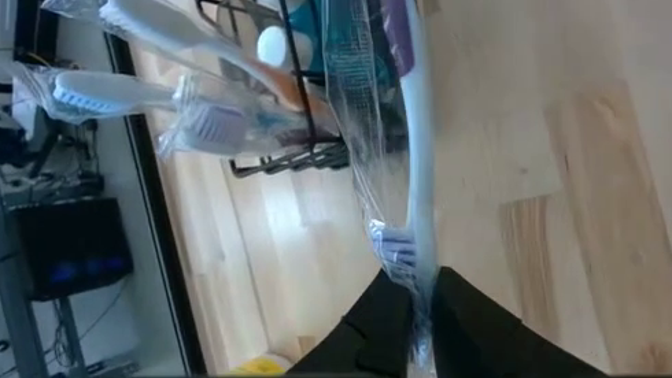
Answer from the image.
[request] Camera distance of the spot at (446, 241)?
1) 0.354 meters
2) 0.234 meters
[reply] 1) 0.354 meters
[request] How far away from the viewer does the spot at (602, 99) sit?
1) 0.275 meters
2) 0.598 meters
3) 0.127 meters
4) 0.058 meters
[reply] 1) 0.275 meters
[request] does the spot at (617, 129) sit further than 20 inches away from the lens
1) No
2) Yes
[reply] 1) No
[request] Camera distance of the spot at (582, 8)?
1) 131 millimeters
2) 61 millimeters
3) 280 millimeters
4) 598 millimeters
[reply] 3) 280 millimeters
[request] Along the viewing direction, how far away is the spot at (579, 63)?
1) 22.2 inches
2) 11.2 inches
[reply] 2) 11.2 inches
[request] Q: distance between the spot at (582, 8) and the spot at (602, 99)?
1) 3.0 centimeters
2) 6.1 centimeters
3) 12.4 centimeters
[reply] 2) 6.1 centimeters
